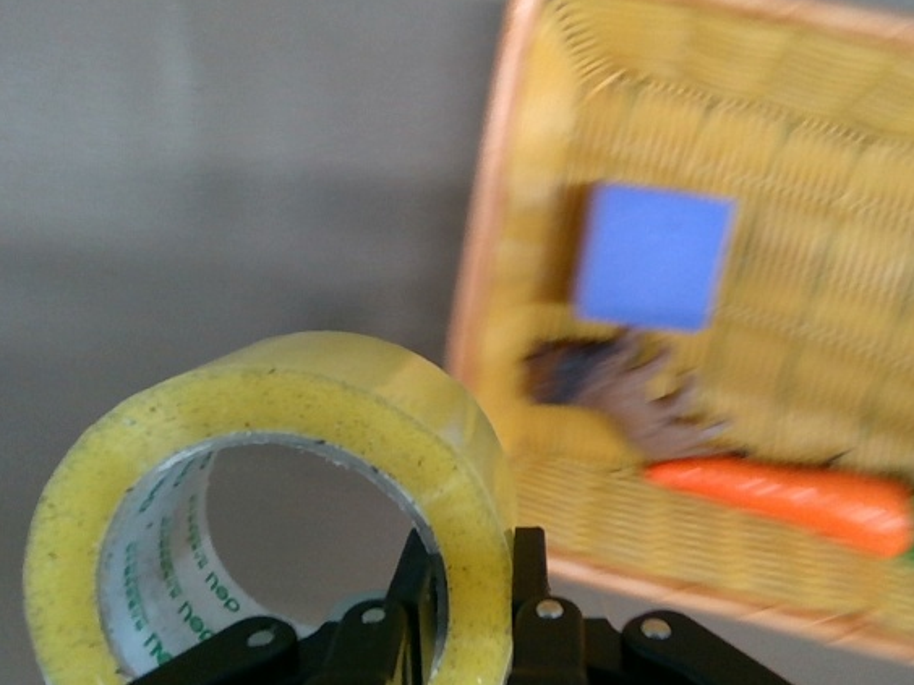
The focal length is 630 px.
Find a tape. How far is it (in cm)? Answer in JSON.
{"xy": [128, 583], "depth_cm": 14.5}
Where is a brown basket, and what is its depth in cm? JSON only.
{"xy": [866, 135], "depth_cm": 32.1}
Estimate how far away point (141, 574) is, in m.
0.150
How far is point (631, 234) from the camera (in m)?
0.283
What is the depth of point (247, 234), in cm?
35.9
